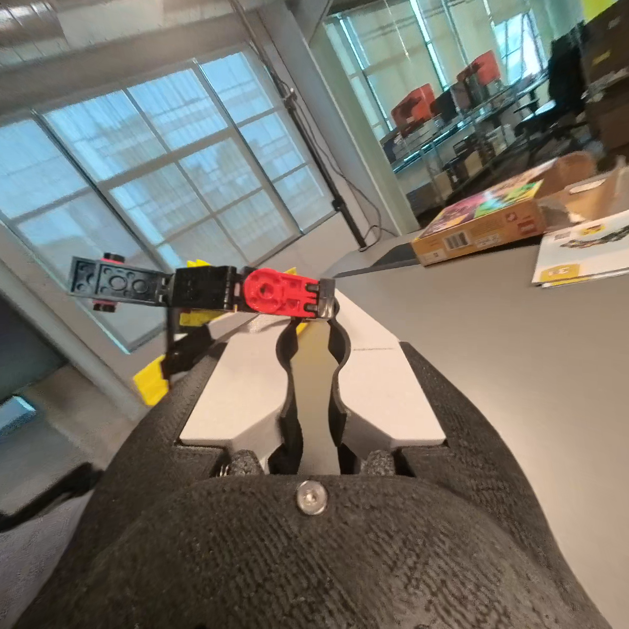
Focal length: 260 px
Nearer to camera: the surface at x=158, y=111, or the surface at x=101, y=449?

The surface at x=101, y=449.

How far is the surface at x=227, y=121 from where the picture was taken (m)?

I'd say 2.90m.

Let me know the depth of the surface at x=269, y=9. In m, please.

Around 2.77m.

Going by depth from the camera, is the surface at x=397, y=42 the nearer one relative to the surface at x=159, y=118? Answer yes or no.

no

Tell me how far it is between the surface at x=101, y=449 and the surface at x=206, y=210. In m, please.

I get 2.40m.

how far apart the surface at x=269, y=9 and the surface at x=227, y=121
In m, please.

1.19m or so.

